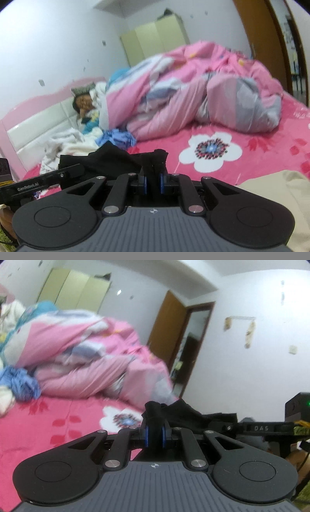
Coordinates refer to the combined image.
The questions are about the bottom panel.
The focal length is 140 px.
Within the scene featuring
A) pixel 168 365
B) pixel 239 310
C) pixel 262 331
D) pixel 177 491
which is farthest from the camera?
pixel 168 365

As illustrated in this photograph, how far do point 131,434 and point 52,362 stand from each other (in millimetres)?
632

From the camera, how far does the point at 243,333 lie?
4.981 feet

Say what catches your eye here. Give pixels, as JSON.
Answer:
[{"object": "black garment", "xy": [180, 413]}]

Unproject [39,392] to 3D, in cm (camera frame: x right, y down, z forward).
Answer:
(-50.2, 2.2, 47.4)

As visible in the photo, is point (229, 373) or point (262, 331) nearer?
point (262, 331)

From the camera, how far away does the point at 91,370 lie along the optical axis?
2.071ft

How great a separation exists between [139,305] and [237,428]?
280.5cm

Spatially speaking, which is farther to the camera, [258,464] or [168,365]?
[168,365]

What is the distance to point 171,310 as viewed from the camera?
8.001 ft

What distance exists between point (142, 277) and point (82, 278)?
1222 millimetres

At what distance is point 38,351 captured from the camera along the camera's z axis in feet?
1.416

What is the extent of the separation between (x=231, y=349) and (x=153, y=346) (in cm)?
134.5

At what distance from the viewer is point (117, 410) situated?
0.655 m

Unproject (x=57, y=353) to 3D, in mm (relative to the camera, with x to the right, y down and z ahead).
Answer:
(-427, -147, 510)

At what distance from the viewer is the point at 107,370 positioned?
26.44 inches

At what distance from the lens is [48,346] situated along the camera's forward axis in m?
0.458

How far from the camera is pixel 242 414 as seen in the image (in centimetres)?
139.8
